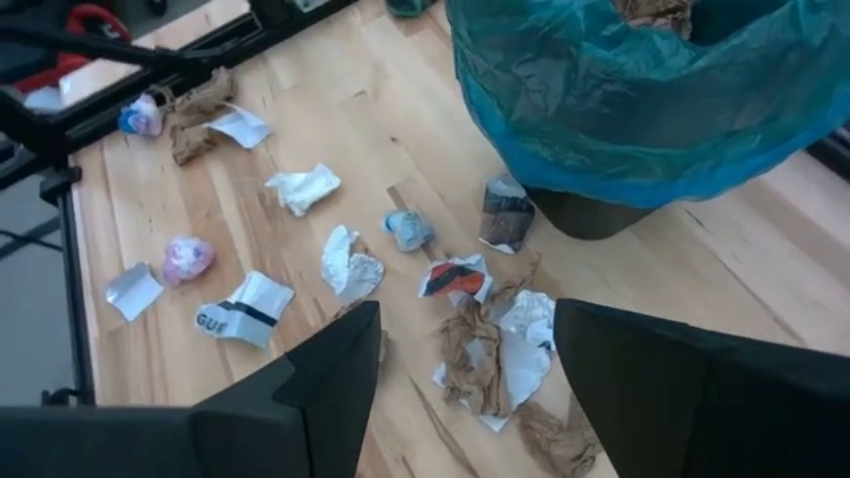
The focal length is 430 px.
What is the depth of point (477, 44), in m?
0.252
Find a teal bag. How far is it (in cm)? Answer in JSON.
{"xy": [635, 117], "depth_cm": 20.4}
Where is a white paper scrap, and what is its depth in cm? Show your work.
Location: (134, 290)
Edge pixels: (115, 307), (150, 274)
Apparent size = sqrt((150 - 115)^2 + (307 - 274)^2) = 48 px
Physical size ≈ 5.1 cm
Depth = focal length * physical size / apparent size = 430 * 5.1 / 48 = 45.7 cm
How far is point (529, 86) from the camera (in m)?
0.227
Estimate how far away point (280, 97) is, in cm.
57.8
